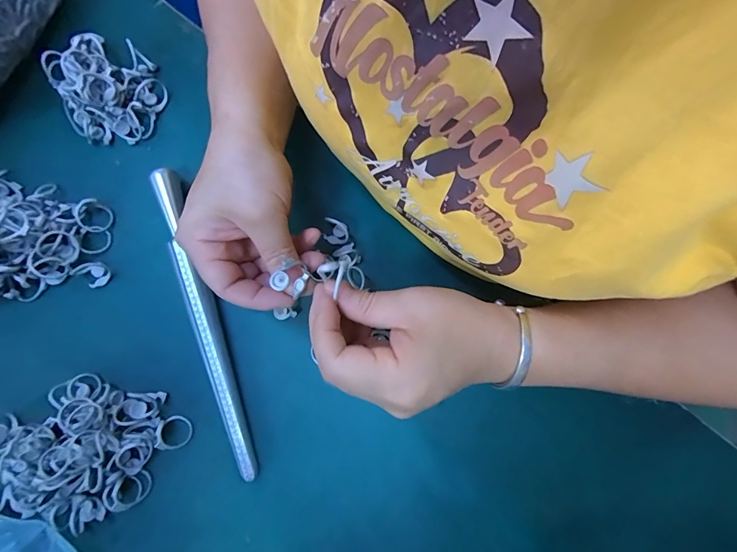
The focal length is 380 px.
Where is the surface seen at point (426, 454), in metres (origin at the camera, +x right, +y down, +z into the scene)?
(0.042, 0.129, 0.270)

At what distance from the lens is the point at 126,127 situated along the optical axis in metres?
0.32

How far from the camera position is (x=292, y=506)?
26.6cm

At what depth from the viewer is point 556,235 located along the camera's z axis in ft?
0.53

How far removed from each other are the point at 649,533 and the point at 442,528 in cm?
15.8

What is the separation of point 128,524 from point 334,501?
0.15 metres

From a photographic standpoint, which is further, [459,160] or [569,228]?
[459,160]

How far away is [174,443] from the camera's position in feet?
0.89

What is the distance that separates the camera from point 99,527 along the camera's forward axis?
10.39 inches

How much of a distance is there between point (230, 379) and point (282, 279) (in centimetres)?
10.6

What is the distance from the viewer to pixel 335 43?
0.18 metres

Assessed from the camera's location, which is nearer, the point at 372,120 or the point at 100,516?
the point at 372,120

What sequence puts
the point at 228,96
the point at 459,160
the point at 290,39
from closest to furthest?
1. the point at 459,160
2. the point at 290,39
3. the point at 228,96

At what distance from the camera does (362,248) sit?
0.30m

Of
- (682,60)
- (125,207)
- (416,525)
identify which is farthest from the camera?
(125,207)

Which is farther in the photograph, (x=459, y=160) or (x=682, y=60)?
(x=459, y=160)

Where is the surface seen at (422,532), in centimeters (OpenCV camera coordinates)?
(3.7, 17.5, 25.6)

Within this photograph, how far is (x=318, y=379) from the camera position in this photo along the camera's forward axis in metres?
0.29

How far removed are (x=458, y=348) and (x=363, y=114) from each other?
0.13 m

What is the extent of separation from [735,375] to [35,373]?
46.6cm

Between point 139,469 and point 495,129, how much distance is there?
315mm

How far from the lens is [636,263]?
0.14 metres

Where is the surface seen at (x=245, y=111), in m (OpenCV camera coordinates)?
(-0.072, -0.097, 0.222)
